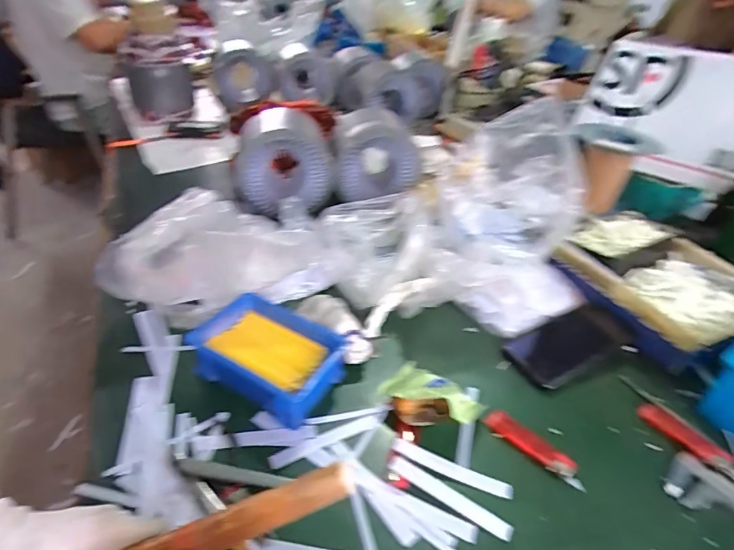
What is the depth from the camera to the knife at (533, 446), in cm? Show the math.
Opposite edges: (483, 419), (585, 490)
Physical size parallel to the image plane ~ 12.2 cm
Apparent size = sqrt((585 - 483)**2 + (490 - 419)**2) = 124 px
Focal length ~ 440 px
Depth = focal length * physical size / apparent size = 440 * 12.2 / 124 = 43.3 cm
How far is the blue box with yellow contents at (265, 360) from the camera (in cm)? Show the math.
Opposite edges: (208, 319), (329, 391)
Physical size parallel to the image plane ~ 15.1 cm
Apparent size = sqrt((329 - 208)**2 + (391 - 319)**2) = 141 px
Depth = focal length * physical size / apparent size = 440 * 15.1 / 141 = 47.1 cm
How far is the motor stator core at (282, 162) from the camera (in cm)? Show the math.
Opposite edges: (275, 107), (275, 216)
Physical size parallel to the image plane ~ 19.1 cm
Apparent size = 216 - 107 = 109 px
Depth = focal length * physical size / apparent size = 440 * 19.1 / 109 = 77.1 cm
